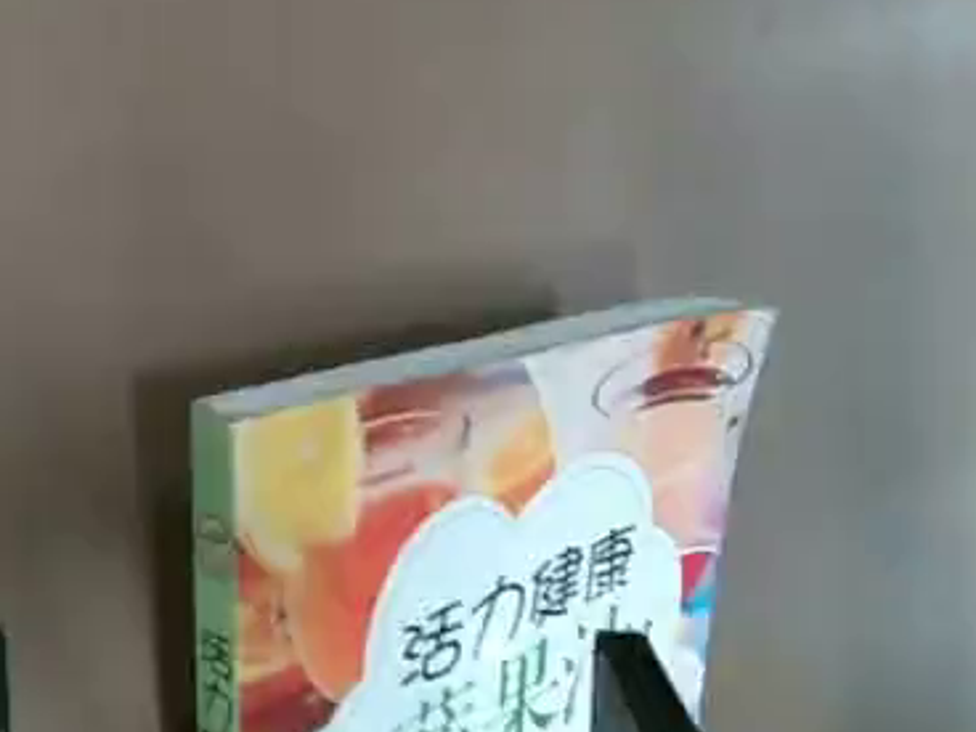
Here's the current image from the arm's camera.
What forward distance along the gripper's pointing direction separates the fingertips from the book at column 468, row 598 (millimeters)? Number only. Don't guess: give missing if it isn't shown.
74
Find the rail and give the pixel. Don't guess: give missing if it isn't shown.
missing
